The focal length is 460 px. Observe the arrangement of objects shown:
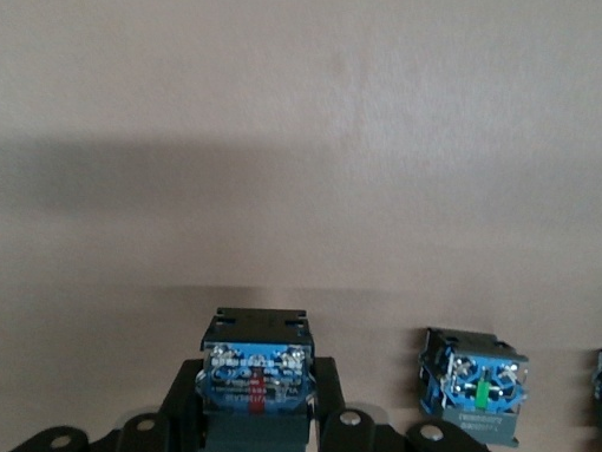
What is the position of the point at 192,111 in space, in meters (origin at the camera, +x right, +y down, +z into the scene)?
(-0.044, -0.047, 0.184)

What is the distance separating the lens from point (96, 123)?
0.182m

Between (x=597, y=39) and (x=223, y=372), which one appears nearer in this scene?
(x=223, y=372)

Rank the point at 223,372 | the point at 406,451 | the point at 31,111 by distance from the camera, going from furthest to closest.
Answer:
the point at 31,111, the point at 223,372, the point at 406,451

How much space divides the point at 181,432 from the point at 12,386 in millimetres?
123

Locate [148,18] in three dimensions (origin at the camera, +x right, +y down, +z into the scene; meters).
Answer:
(-0.061, -0.082, 0.177)

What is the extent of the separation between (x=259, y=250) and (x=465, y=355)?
0.095 metres

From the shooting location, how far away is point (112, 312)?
197 millimetres

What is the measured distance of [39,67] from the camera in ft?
0.580

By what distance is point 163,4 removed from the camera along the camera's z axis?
0.577ft

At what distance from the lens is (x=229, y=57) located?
0.596 feet

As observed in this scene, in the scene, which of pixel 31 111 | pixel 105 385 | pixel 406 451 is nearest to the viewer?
pixel 406 451

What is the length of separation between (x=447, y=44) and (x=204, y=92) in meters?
0.102

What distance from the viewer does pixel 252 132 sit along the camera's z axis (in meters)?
0.188

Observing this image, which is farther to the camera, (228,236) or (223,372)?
(228,236)

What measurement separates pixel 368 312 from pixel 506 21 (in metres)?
0.135

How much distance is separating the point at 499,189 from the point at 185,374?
0.488 feet

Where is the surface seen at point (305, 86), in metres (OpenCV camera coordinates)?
(0.002, -0.057, 0.186)

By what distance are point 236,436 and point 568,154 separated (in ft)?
0.579

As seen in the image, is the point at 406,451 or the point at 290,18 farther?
the point at 290,18

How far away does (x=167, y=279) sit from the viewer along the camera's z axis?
19.6cm

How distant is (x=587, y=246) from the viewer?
208 millimetres

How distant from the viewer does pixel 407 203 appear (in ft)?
0.650
